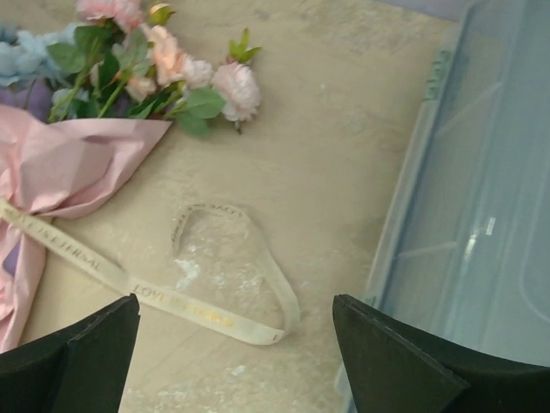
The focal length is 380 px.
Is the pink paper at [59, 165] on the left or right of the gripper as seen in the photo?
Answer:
Going by the photo, left.
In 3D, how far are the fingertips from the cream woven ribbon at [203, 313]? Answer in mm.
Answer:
Something like 299 mm.
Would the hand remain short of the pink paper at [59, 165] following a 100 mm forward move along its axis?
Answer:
Yes.
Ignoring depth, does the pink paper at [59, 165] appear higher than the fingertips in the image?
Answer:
Yes.
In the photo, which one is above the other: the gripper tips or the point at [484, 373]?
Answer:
In the photo, the gripper tips are above the point at [484, 373].
